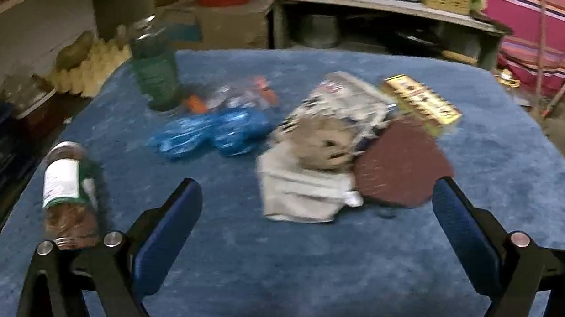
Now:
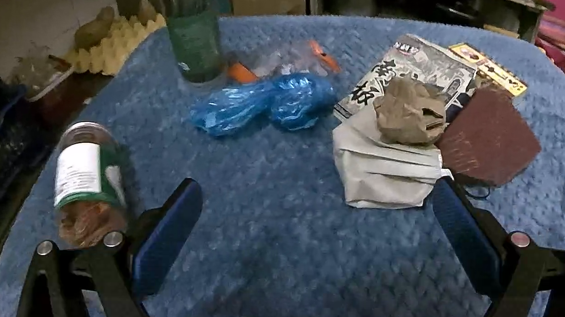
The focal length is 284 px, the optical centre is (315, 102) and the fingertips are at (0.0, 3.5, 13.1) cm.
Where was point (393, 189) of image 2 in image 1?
[304, 206]
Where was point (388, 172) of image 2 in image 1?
[300, 192]
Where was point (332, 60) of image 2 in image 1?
[274, 94]
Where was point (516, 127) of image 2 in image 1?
[429, 155]
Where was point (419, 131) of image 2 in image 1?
[322, 159]
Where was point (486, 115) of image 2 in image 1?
[398, 144]
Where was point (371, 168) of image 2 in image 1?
[286, 188]
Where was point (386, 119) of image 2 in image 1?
[297, 149]
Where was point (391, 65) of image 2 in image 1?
[316, 101]
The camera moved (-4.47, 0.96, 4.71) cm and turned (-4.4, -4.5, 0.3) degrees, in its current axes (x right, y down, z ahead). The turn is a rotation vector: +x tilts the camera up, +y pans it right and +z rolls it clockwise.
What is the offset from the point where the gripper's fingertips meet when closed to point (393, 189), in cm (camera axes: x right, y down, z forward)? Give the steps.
In image 1: (304, 206)
Lens distortion: too large to triangulate
Estimated depth ≈ 18.4 cm
Right of the camera ≈ 5.4 cm
Down from the camera ≈ 6.0 cm
Offset = (right, down, depth) - fingertips = (5.4, 6.0, 18.4) - (0.0, 3.5, 13.1) = (5.4, 2.5, 5.3) cm
Between the fingers? no
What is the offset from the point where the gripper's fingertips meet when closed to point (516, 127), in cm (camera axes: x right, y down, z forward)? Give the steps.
In image 1: (429, 155)
Lens distortion: too large to triangulate
Estimated depth ≈ 20.6 cm
Right of the camera ≈ 18.0 cm
Down from the camera ≈ 2.3 cm
Offset = (right, down, depth) - fingertips = (18.0, 2.3, 20.6) - (0.0, 3.5, 13.1) = (18.0, -1.2, 7.5) cm
Between the fingers? no
